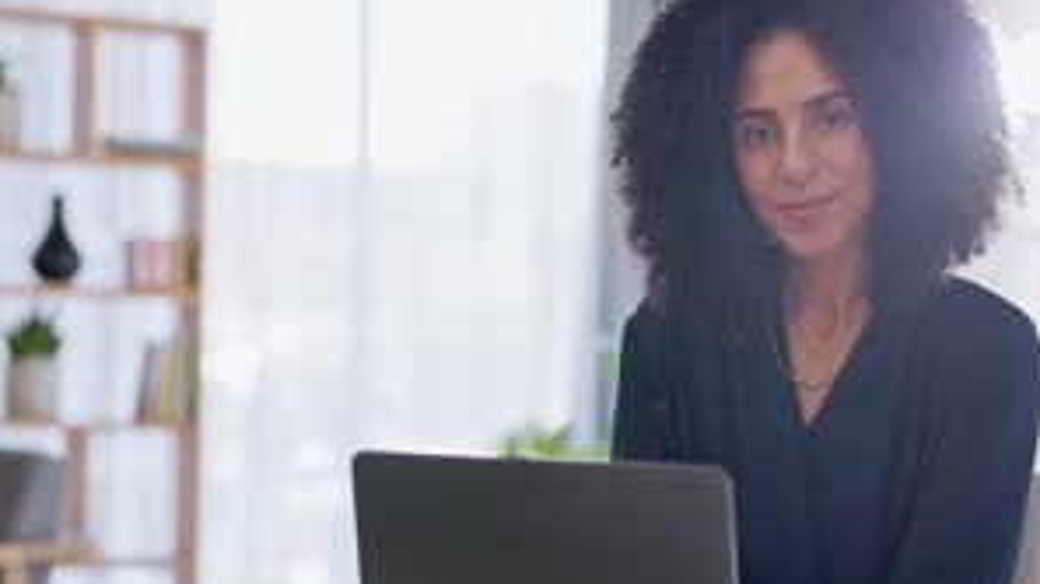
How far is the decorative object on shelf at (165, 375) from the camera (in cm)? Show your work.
Endpoints: (166, 339), (160, 424)
True size ~ 21.1 cm
Size in the image = sqrt((166 - 160)**2 + (424 - 339)**2) = 85 px
Focal length ~ 2060 px
Distance from the camera = focal length * true size / size in the image = 2060 * 21.1 / 85 = 511.4 cm
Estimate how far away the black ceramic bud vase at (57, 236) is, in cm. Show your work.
Endpoints: (52, 197), (75, 276)
True size ~ 20.3 cm
Size in the image = sqrt((75 - 52)**2 + (276 - 197)**2) = 82 px
Distance from the camera = focal length * true size / size in the image = 2060 * 20.3 / 82 = 510.0 cm
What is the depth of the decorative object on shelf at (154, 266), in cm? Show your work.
Endpoints: (124, 263), (192, 263)
True size ~ 16.9 cm
Size in the image = 192 - 124 = 68 px
Distance from the camera = focal length * true size / size in the image = 2060 * 16.9 / 68 = 512.0 cm
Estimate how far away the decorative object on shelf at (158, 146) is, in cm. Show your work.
Endpoints: (103, 145), (201, 149)
True size ~ 24.1 cm
Size in the image = sqrt((201 - 103)**2 + (149 - 145)**2) = 98 px
Distance from the camera = focal length * true size / size in the image = 2060 * 24.1 / 98 = 506.6 cm
